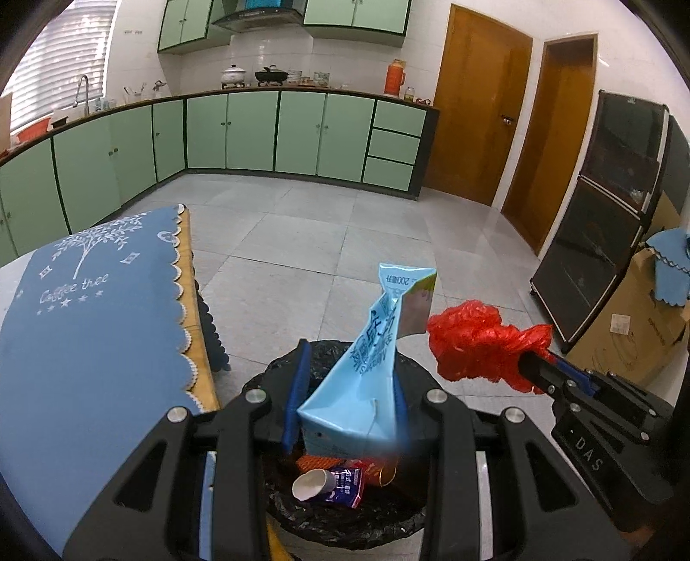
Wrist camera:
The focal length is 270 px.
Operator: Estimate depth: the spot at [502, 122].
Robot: ~192 centimetres.
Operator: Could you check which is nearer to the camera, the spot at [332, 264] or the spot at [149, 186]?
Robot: The spot at [332, 264].
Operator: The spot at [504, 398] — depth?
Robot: ~73 centimetres.
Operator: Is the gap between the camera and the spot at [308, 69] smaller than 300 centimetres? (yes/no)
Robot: Yes.
